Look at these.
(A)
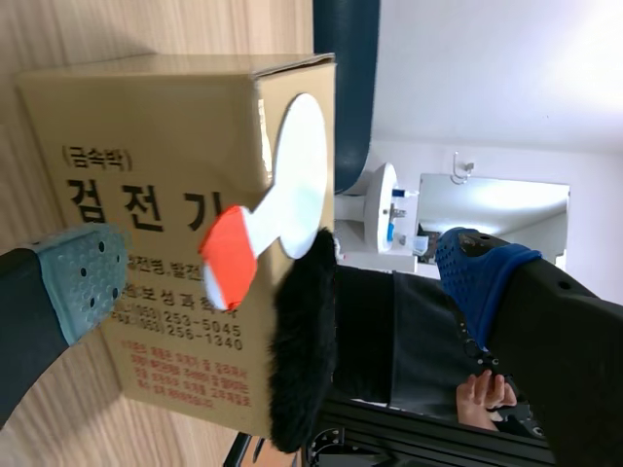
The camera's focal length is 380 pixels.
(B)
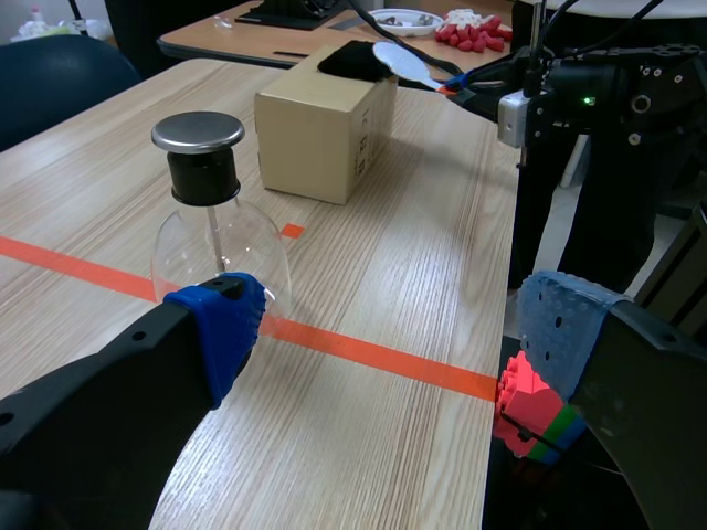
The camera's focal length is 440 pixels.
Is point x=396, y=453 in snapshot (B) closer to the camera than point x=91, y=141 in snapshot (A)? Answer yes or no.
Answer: No.
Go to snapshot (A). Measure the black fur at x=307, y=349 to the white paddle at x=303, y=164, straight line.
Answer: 0.083 m.
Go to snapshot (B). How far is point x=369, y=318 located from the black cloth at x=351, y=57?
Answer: 0.287 m.
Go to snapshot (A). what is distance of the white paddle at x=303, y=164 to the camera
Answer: 0.163 m.
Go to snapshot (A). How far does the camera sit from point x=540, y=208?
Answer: 2.562 m.
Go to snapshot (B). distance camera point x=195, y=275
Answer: 0.275 m.
